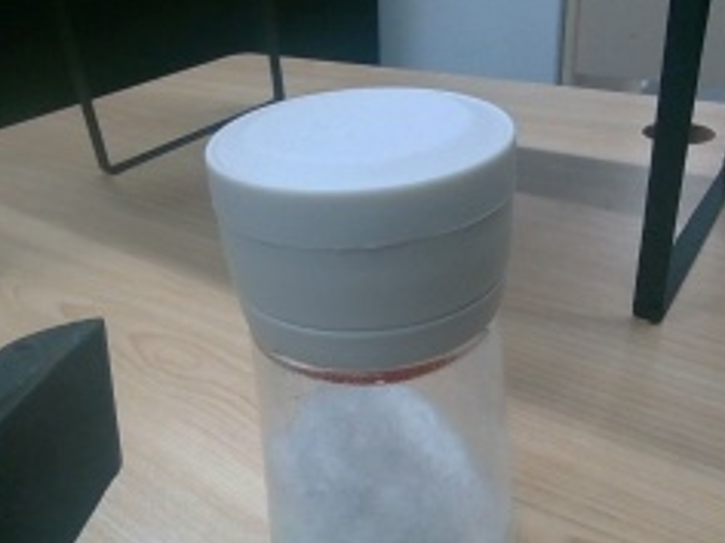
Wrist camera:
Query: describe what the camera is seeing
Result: A clear container with a light grey cap and white fluffy-looking contents sits on a wood-grain table, with dark metal frames behind it and a dark wedge-shaped piece at the lower left.
Query: Give the depth of the spot at pixel (284, 259) relative to the camera. In metres, please.
Result: 0.113m
Query: Figure out whether the spot at pixel (78, 480) or the spot at pixel (668, 99) is nearer the camera.
Result: the spot at pixel (78, 480)
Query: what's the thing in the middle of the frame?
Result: a clear jar with a pale grey lid
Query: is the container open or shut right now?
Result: It's shut, with the cap on.
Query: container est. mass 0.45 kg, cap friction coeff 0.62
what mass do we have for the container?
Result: The container's estimated mass is 0.45 kg.
Query: Distance of the white lid @ (370, 216) from the lens (metres)?
Result: 0.105m
